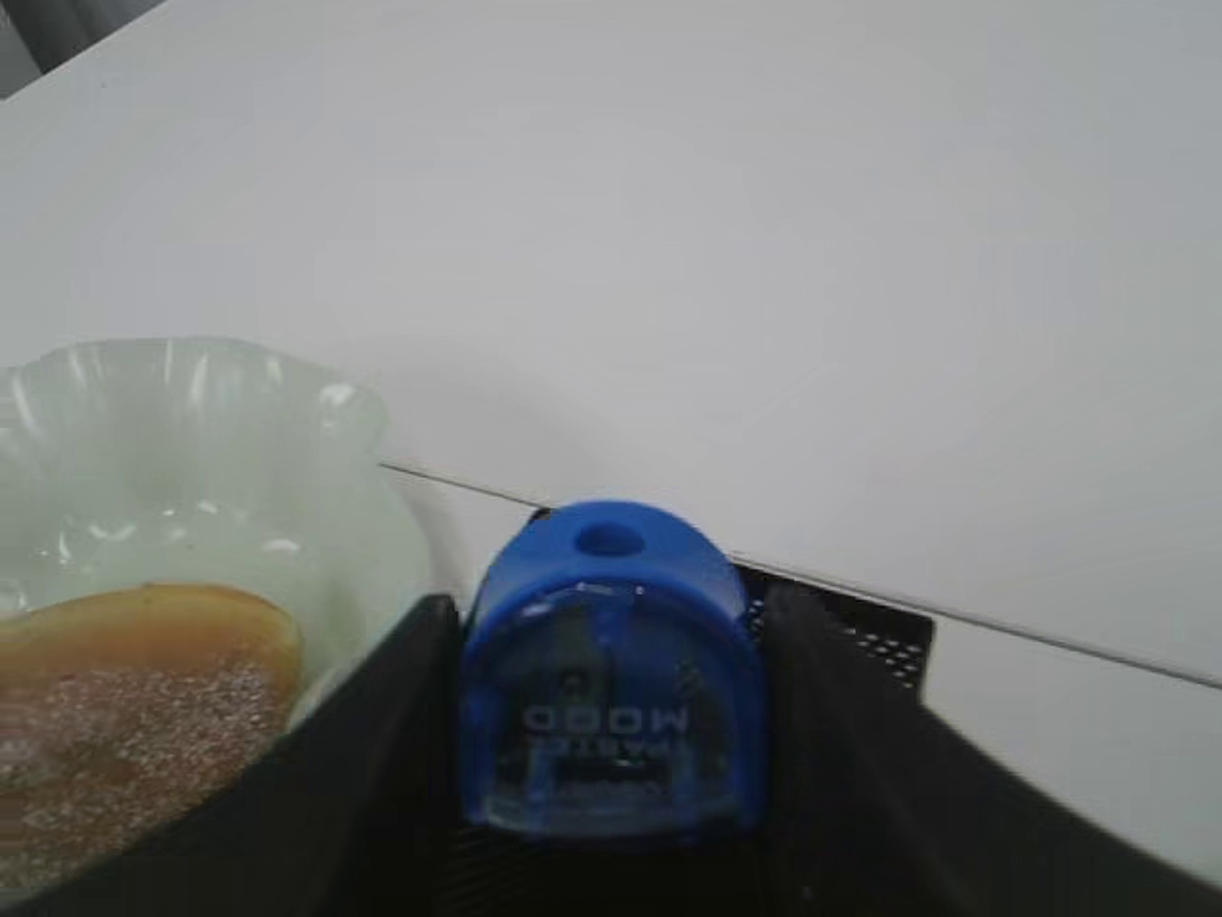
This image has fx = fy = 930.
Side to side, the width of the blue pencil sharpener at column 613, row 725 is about 1.3 inches.
